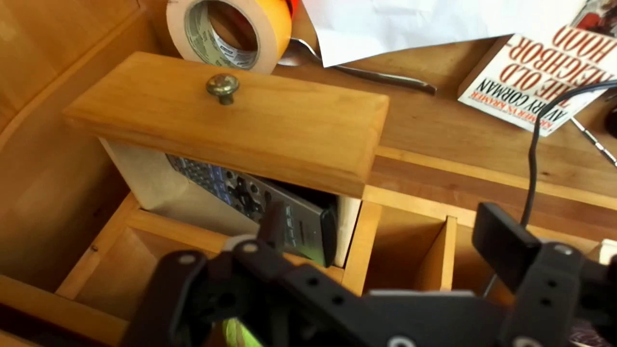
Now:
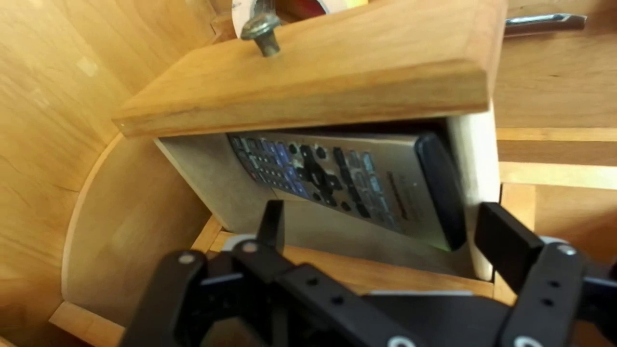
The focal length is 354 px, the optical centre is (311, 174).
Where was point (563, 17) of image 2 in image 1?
[423, 83]
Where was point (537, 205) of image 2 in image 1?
[380, 218]
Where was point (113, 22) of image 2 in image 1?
out of view
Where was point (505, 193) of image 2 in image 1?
[362, 208]
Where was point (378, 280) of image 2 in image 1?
hidden
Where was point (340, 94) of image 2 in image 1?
[280, 166]
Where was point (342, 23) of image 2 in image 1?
[283, 95]
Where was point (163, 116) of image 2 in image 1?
[123, 132]
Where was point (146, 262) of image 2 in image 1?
[49, 225]
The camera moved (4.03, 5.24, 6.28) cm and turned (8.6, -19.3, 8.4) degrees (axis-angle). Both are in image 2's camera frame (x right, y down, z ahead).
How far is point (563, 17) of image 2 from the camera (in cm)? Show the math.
Same point in image 1: (423, 83)
Lens distortion: small
Corrected for the turn = (423, 83) rotated by (-8.6, 19.3, -8.4) degrees = (555, 100)
Shift in y = 100 − 17 = 83 px
Pixels from centre = 100 − 174 = -74 px
Depth = (focal length × move down − pixels from centre × move ahead) / shift = (354 × 5.24 − (-74) × 6.28) / 83 = (1854.96 − (-464.72)) / 83 = 2319.68 / 83 = 27.9 cm
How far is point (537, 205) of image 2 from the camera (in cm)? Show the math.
Same point in image 1: (380, 218)
Lens distortion: small
Corrected for the turn = (380, 218) rotated by (-8.6, 19.3, -8.4) degrees = (534, 262)
Shift in y = 262 − 205 = 57 px
Pixels from centre = 262 − 174 = 88 px
Depth = (focal length × move down − pixels from centre × move ahead) / shift = (354 × 5.24 − 88 × 6.28) / 57 = (1854.96 − 552.64) / 57 = 1302.32 / 57 = 22.8 cm
